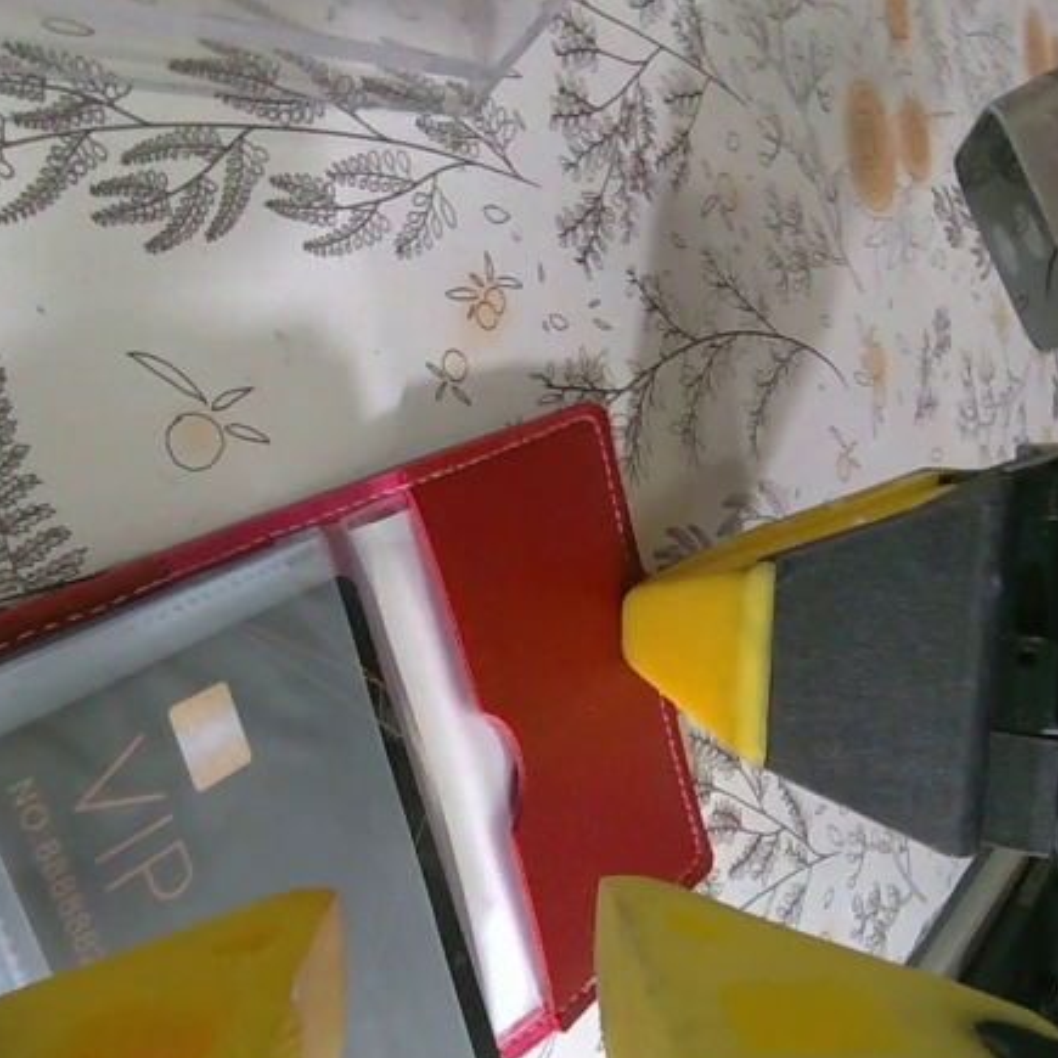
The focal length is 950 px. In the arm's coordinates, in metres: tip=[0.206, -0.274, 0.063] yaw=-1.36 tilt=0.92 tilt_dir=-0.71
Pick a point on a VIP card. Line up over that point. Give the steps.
VIP card: pixel (215, 813)
Spot straight below the gripper: (245, 865)
Error right in the picture ≈ -0.005 m
Error up in the picture ≈ 0.007 m
Picture right, in the arm's axes = (cos(yaw), sin(yaw)) = (cos(-1.36), sin(-1.36)) = (0.209, -0.978)
Picture up, in the arm's axes = (-sin(yaw), cos(yaw)) = (0.978, 0.209)
Move = error right × picture right + error up × picture up = -0.005 × (0.209, -0.978) + 0.007 × (0.978, 0.209) = (0.006, 0.006) m
Goal = tip + move = (0.206, -0.274) + (0.006, 0.006) = (0.212, -0.268) m
Length of the move = √(0.006² + 0.006²) = 0.008 m
Lined up before moving (within 0.02 m)? 0.008 < 0.02, so yes
